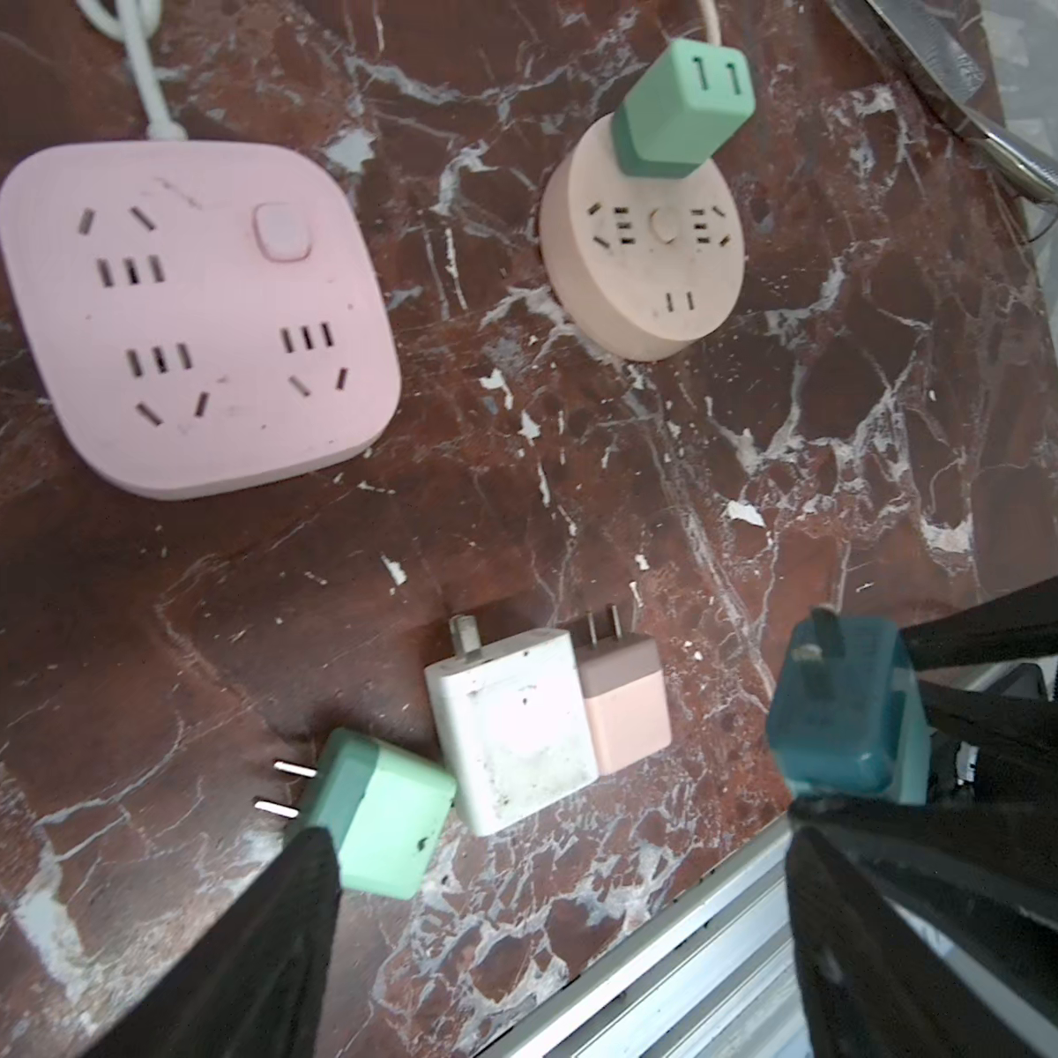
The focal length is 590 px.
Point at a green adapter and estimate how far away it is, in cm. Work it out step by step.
Location: (687, 108)
Endpoints: (641, 78), (721, 145)
Size in pixels = sqrt((721 - 641)^2 + (145 - 78)^2) = 104 px
Real size: about 4.2 cm
Distance from the camera = focal length * real size / size in pixels = 590 * 4.2 / 104 = 23.8 cm
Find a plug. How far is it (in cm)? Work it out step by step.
Location: (504, 692)
Endpoints: (438, 732), (582, 702)
Size in pixels = sqrt((582 - 438)^2 + (732 - 702)^2) = 147 px
Real size: about 5.5 cm
Distance from the camera = focal length * real size / size in pixels = 590 * 5.5 / 147 = 22.1 cm
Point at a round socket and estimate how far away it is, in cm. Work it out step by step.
Location: (639, 240)
Endpoints: (542, 203), (739, 291)
Size in pixels = sqrt((739 - 542)^2 + (291 - 203)^2) = 216 px
Real size: about 10.3 cm
Distance from the camera = focal length * real size / size in pixels = 590 * 10.3 / 216 = 28.1 cm
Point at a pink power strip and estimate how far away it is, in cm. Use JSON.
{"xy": [187, 258], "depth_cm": 18.1}
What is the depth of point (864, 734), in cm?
13.2
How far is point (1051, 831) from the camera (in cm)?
10.8
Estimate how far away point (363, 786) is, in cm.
19.7
